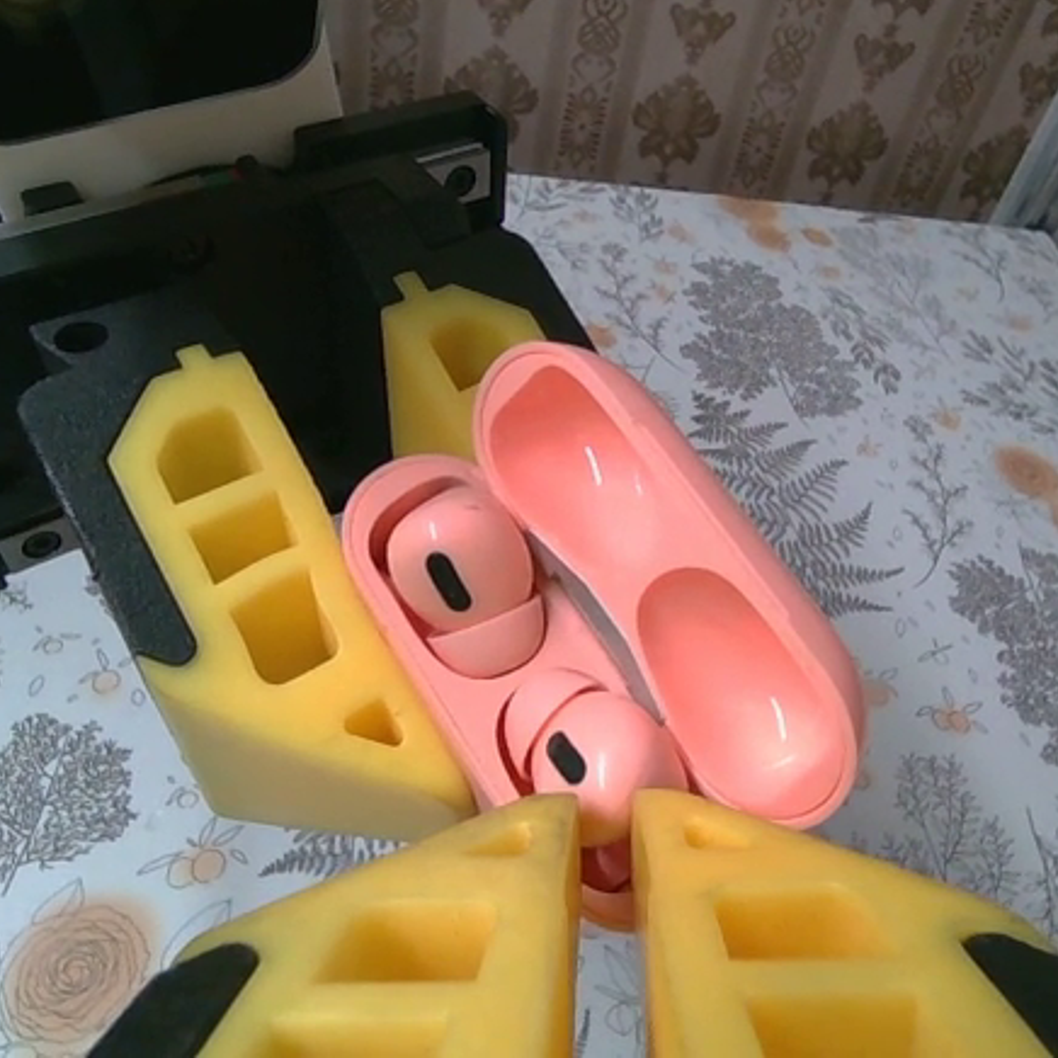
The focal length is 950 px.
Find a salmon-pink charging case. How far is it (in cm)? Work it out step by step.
Position in the image: (751, 680)
Edges: (454, 749), (749, 520)
Span in pixels = √((749 − 454)² + (749 − 520)²) = 373 px
Real span ≈ 3.9 cm
Distance = focal length × real span ÷ span in pixels = 950 × 3.9 ÷ 373 = 9.9 cm
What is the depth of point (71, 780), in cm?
31.2
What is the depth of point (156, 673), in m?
0.099
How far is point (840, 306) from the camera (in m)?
0.611
